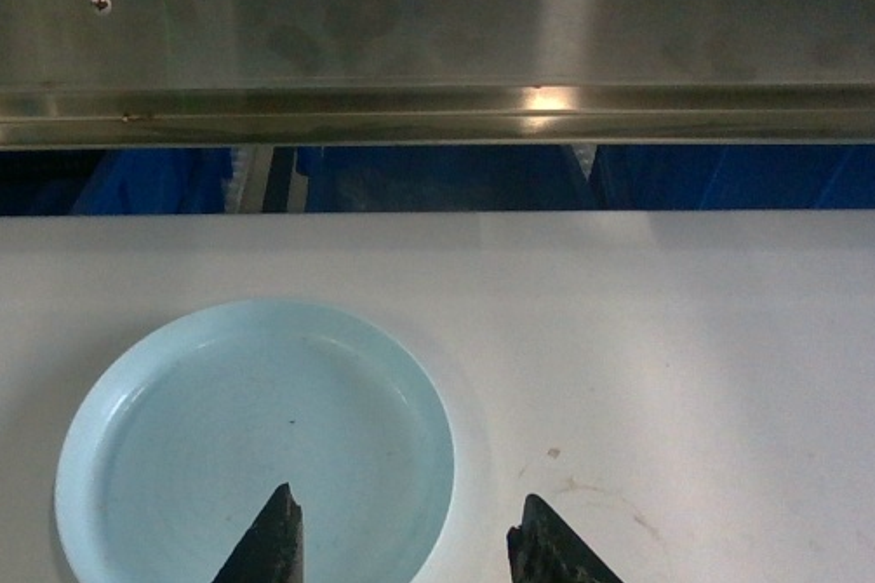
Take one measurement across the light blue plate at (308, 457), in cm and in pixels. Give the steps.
Actual size ≈ 18.4 cm
Edges: (56, 494), (452, 437)
Size in the image = √((452 − 56)² + (494 − 437)²) = 400 px
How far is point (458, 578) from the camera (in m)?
0.305
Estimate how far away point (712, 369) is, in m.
0.377
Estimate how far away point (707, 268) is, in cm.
42.1
